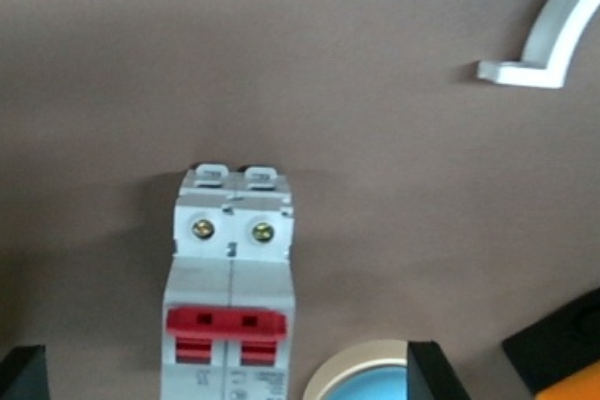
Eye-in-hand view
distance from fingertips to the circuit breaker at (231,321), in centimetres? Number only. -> 1.1
